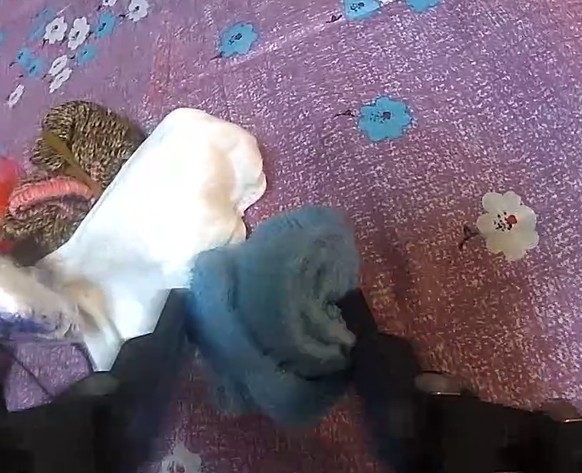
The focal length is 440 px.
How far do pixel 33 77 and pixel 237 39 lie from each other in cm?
18.0

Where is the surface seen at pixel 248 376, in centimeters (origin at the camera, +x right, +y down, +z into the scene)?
(-1.0, 3.4, 10.2)

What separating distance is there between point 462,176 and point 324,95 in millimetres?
66

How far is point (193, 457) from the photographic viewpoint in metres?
0.128

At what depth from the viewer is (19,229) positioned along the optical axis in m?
0.145

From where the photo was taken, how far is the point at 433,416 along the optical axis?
2.94 inches

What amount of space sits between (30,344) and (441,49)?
0.712 feet

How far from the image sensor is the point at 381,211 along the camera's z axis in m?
0.144

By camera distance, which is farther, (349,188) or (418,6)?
(418,6)

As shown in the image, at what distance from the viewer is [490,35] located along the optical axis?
15.3 cm

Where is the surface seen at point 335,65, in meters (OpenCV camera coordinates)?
(0.020, -0.072, 0.178)

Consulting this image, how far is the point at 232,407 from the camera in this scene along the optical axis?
0.367 feet

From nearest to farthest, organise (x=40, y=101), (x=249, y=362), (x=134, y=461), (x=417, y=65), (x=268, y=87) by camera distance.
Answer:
(x=134, y=461) < (x=249, y=362) < (x=417, y=65) < (x=268, y=87) < (x=40, y=101)

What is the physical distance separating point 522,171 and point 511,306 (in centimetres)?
4.5

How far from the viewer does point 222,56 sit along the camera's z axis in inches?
8.01

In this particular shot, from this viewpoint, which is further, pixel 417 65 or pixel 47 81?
pixel 47 81

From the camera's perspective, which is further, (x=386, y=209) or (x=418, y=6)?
(x=418, y=6)

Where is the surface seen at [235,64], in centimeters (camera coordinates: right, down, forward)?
(-2.6, -8.1, 19.8)

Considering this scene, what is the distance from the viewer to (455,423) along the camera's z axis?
0.070m

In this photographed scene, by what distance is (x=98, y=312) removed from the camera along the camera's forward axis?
0.142 metres

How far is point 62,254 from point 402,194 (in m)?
0.120

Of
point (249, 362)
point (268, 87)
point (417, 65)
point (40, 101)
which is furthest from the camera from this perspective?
point (40, 101)

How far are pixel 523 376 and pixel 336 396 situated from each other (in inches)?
2.13
